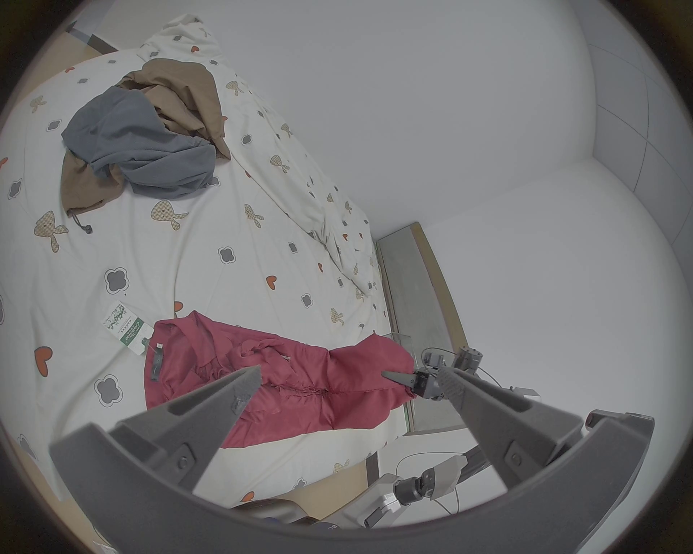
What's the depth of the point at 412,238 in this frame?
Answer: Approx. 1462 millimeters
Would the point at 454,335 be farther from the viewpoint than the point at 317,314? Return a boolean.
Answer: True
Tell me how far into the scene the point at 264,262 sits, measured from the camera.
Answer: Approx. 504 millimeters
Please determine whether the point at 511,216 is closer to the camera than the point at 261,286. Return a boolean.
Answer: False
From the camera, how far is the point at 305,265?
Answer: Approx. 668 millimeters
